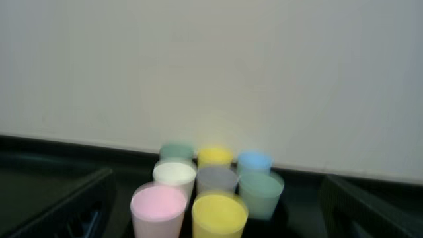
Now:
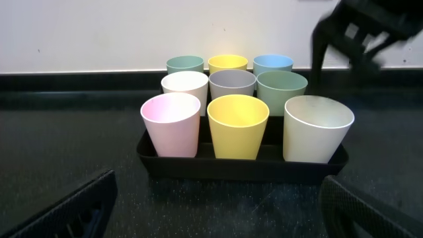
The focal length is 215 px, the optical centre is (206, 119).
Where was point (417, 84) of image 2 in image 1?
[377, 195]
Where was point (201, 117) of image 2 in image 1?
[185, 212]
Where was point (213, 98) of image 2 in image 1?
[198, 193]
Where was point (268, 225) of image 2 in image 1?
out of view
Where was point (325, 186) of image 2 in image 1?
on the gripper
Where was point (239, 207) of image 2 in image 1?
out of view
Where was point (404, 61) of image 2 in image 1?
[364, 173]
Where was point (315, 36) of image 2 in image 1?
moved
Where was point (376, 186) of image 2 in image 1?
out of view
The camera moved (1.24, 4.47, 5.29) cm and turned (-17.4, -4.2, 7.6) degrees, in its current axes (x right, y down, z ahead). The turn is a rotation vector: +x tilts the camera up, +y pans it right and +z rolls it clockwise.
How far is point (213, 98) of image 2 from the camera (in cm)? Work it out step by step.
In image 1: (198, 193)
Lens distortion: small
Without the rotation = (198, 193) rotated by (17.4, 4.2, -7.6) degrees = (219, 125)
Disparity in y = 125 - 98 = 27 px
Pixels from centre = 125 - 119 = 6 px
Depth = (focal length * move down - pixels from centre * move ahead) / disparity = (215 * 4.47 - 6 * 5.29) / 27 = (961.05 - 31.74) / 27 = 929.31 / 27 = 34.4 cm
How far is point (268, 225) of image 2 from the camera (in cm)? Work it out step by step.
In image 1: out of view, so can't triangulate
Estimated depth ≈ 22.7 cm
